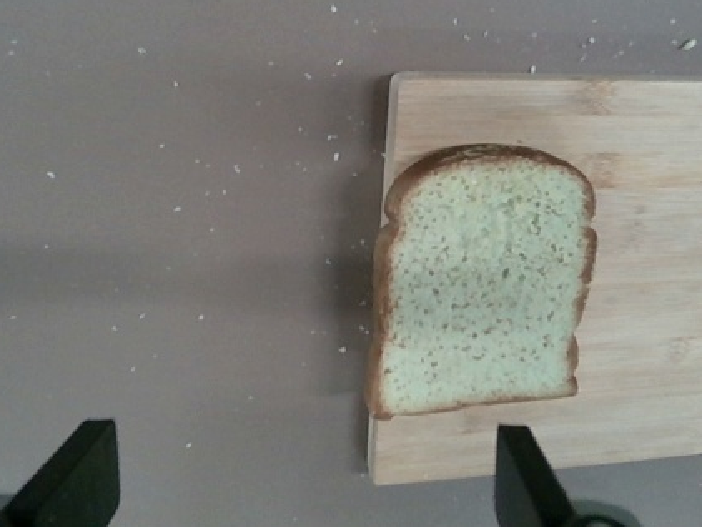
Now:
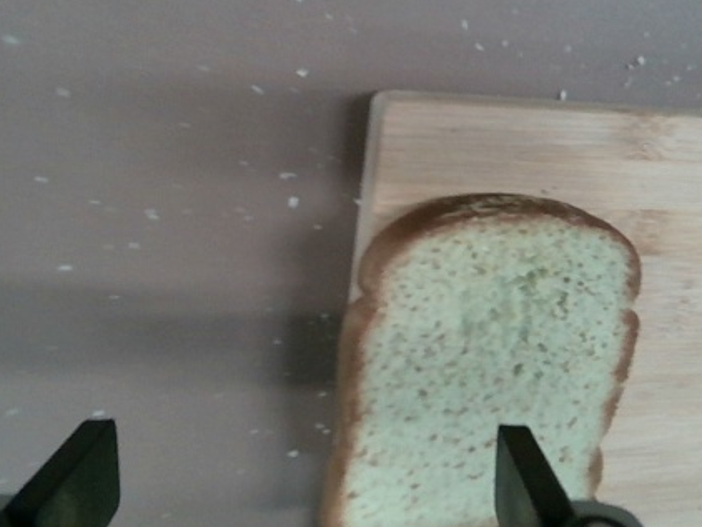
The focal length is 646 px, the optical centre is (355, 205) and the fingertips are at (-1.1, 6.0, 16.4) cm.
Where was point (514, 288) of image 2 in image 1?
[499, 212]
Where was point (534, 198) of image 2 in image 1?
[511, 146]
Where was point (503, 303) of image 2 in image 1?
[491, 223]
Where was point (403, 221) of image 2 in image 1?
[415, 165]
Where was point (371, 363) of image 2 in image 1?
[397, 268]
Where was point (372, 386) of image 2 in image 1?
[398, 286]
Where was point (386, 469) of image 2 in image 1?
[412, 351]
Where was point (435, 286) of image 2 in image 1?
[439, 211]
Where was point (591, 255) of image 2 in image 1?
[554, 185]
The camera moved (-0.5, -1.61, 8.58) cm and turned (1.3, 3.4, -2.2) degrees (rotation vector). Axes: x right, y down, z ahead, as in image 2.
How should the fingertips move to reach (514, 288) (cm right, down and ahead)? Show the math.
Match in image 1: (499, 212)
Lens distortion: small
With the camera's turn undone = (499, 212) rotated by (-1.3, -3.4, 2.2) degrees = (459, 231)
Disparity in y = 231 - 288 = -57 px
Pixels from centre = 231 - 205 = 26 px
Depth = (focal length · move down - pixels from centre · move ahead) / disparity = (646 · (-1.61) - 26 · 8.58) / (-57) = (-1040.06 - 223.08) / (-57) = -1263.14 / (-57) = 22.2 cm
Right of the camera = (x - centre x) · depth / focal length = (514 - 355) · 22.2 / 646 = 5.5 cm
Down from the camera = (y - centre y) · depth / focal length = (288 - 205) · 22.2 / 646 = 2.9 cm
Offset = (right, down, depth) - fingertips = (5.5, 2.9, 22.2) - (-1.1, 6.0, 16.4) = (6.6, -3.1, 5.8) cm
Between the fingers? no
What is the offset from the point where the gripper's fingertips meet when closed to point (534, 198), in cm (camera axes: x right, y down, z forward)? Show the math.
Match in image 1: (511, 146)
Lens distortion: small
With the camera's turn undone = (511, 146) rotated by (-1.3, -3.4, 2.2) degrees = (473, 167)
Disparity in x = 473 - 534 = -61 px
Pixels from centre = 473 - 355 = 118 px
Depth = (focal length · move right - pixels from centre · move ahead) / disparity = (646 · (-0.5) - 118 · 8.58) / (-61) = (-323 - 1012.44) / (-61) = -1335.44 / (-61) = 21.9 cm
Right of the camera = (x - centre x) · depth / focal length = (534 - 355) · 21.9 / 646 = 6.1 cm
Down from the camera = (y - centre y) · depth / focal length = (198 - 205) · 21.9 / 646 = -0.2 cm
Offset = (right, down, depth) - fingertips = (6.1, -0.2, 21.9) - (-1.1, 6.0, 16.4) = (7.2, -6.2, 5.5) cm
Between the fingers? no
